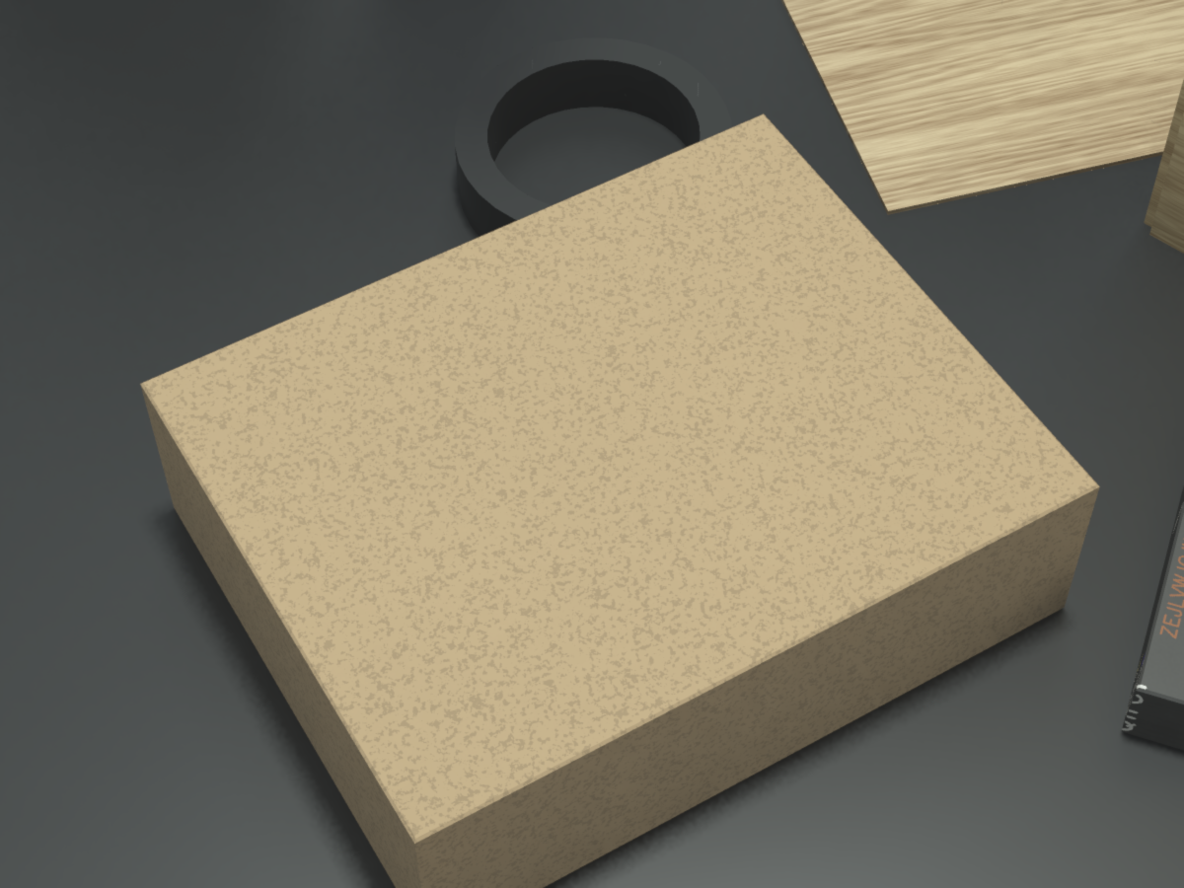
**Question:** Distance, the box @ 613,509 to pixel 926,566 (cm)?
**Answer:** 9.1 centimeters

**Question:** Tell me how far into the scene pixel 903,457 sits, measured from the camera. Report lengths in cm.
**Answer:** 65.4 centimeters

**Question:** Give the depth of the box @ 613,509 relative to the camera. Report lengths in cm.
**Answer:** 64.3 centimeters

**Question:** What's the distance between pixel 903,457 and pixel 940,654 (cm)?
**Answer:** 6.5 centimeters

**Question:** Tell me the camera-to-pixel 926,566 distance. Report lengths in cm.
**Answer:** 63.0 centimeters

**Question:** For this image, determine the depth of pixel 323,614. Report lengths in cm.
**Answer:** 62.2 centimeters

